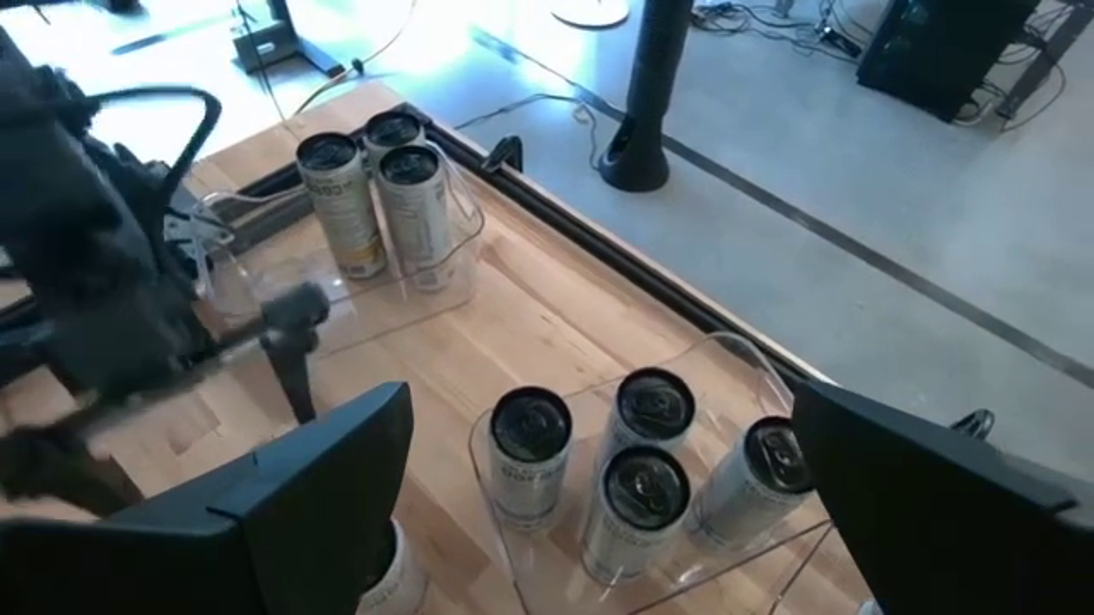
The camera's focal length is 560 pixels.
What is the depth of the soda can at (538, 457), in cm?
36.6
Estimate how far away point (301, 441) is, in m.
0.077
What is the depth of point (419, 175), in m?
0.498
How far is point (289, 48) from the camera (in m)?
2.389
